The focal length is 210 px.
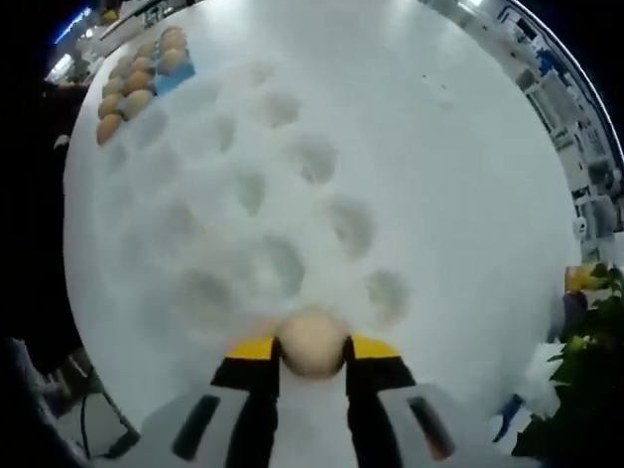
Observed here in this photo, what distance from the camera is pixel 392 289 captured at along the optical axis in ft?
0.470

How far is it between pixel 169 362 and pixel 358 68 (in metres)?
0.346

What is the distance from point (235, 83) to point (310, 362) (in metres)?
0.206

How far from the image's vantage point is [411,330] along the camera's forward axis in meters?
0.142

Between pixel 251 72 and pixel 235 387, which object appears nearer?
pixel 235 387

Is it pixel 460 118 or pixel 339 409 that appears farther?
pixel 460 118

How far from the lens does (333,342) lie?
0.320 ft

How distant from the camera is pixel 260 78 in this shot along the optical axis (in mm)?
138

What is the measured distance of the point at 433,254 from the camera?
0.153 meters

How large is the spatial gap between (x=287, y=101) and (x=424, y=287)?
18.4 centimetres

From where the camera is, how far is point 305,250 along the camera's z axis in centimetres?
12.9

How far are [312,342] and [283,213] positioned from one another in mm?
77

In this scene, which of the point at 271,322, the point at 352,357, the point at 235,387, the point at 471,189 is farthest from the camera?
the point at 471,189

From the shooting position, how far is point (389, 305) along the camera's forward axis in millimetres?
141

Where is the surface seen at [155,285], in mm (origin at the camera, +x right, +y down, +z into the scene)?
(-115, 36, 118)

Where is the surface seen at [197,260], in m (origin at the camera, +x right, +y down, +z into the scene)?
(-0.074, 0.017, 0.121)

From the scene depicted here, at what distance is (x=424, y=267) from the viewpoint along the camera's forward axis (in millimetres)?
151

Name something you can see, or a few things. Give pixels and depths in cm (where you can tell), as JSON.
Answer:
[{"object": "pale beige egg", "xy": [312, 335], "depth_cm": 10.0}, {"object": "blue egg tray", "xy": [179, 77]}, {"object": "white tray", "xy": [291, 184], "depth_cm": 13.2}]
